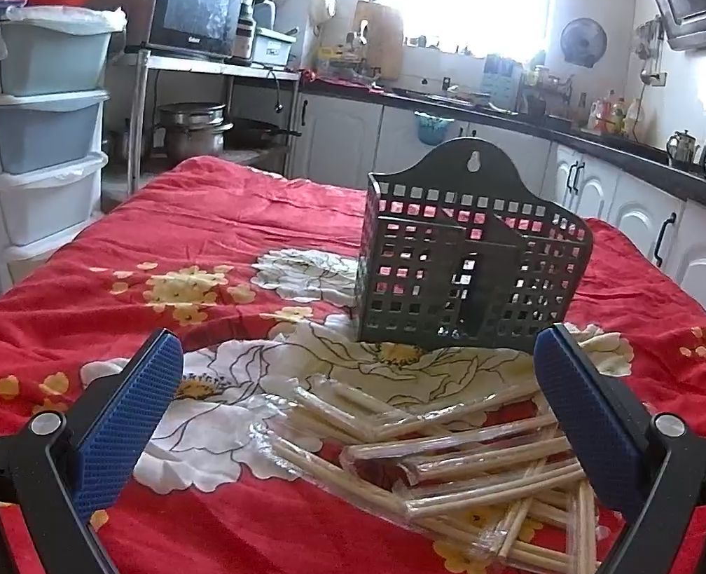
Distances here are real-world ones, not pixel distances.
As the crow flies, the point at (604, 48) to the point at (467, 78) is 0.89 m.
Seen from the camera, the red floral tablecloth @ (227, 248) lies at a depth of 0.44 m.
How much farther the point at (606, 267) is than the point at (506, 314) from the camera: 0.22 m.
